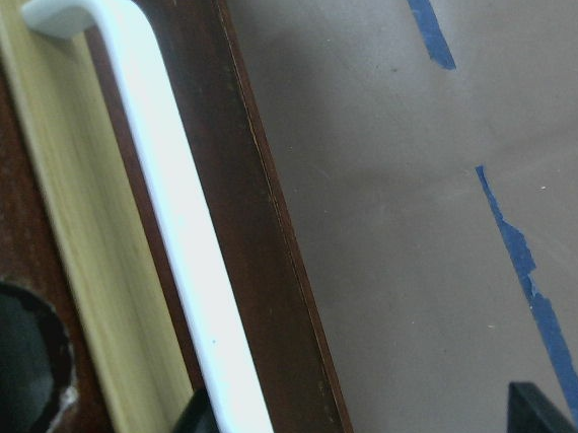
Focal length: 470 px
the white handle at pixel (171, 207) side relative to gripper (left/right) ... Left.
